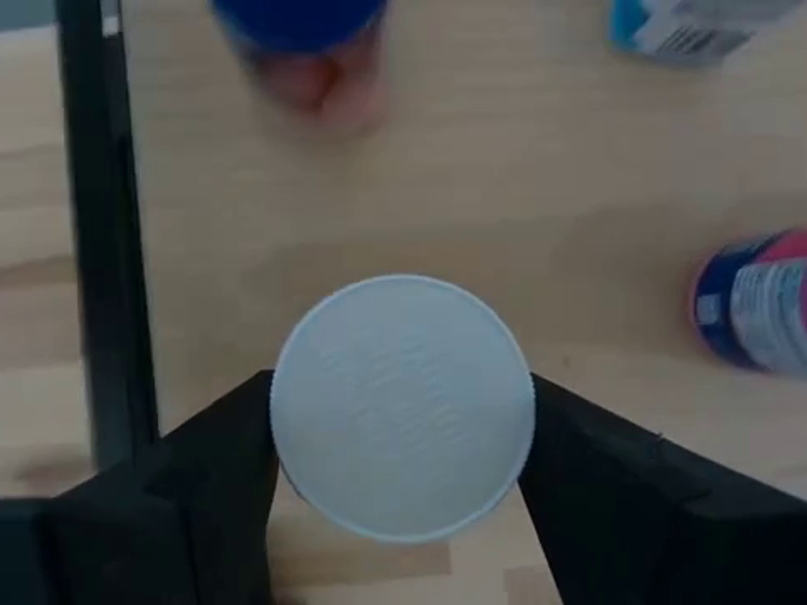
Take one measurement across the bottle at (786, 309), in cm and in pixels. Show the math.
Physical size ≈ 3.4 cm
Edges: (786, 231), (786, 373)
Size in pixels = 373 − 231 = 142 px
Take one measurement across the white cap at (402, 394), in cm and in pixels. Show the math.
Physical size ≈ 4.2 cm
Edges: (402, 276), (402, 541)
Size in pixels = 541 − 276 = 265 px
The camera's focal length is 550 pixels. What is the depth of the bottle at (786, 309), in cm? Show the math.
Depth = focal length × physical size ÷ size in pixels = 550 × 3.4 ÷ 142 = 13.2 cm
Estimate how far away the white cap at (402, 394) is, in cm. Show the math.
Depth = focal length × physical size ÷ size in pixels = 550 × 4.2 ÷ 265 = 8.7 cm
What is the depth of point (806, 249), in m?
0.120
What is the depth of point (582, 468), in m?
0.078
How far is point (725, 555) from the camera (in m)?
0.054
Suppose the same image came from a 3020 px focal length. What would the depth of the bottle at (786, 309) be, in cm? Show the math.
Depth = focal length × physical size ÷ size in pixels = 3020 × 3.4 ÷ 142 = 72.3 cm
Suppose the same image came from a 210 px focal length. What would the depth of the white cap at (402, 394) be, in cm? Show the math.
Depth = focal length × physical size ÷ size in pixels = 210 × 4.2 ÷ 265 = 3.3 cm
